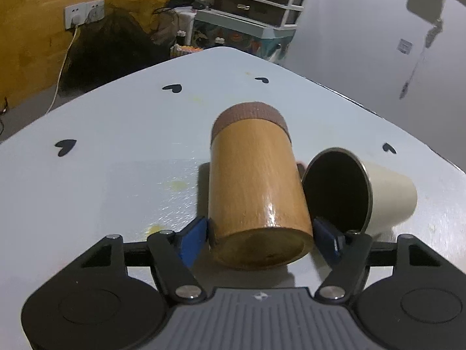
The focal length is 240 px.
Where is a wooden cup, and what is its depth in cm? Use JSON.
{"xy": [258, 211], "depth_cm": 12.8}
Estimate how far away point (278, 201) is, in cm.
13.3
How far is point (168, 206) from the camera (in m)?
0.20
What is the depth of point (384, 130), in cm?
40.5
